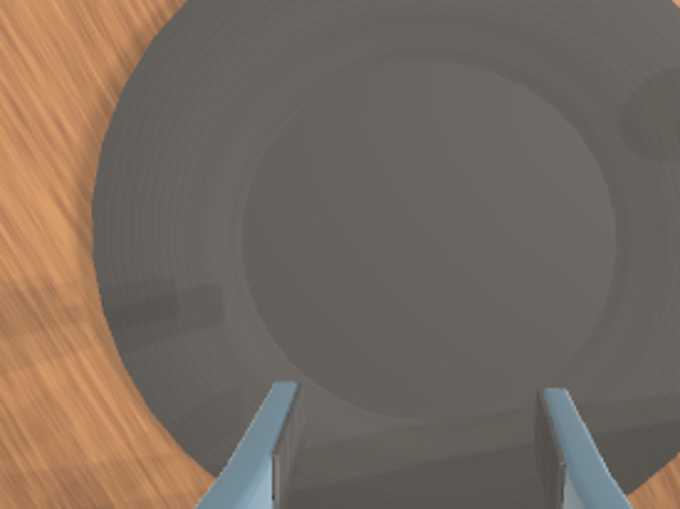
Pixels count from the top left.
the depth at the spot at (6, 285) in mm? About 298 millimetres
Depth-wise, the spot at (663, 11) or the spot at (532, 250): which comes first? The spot at (663, 11)
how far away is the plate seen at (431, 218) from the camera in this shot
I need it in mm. About 260 millimetres
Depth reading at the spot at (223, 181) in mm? About 264 millimetres
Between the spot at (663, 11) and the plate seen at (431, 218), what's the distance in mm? About 111 millimetres
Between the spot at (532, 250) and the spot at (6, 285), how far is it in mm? About 210 millimetres
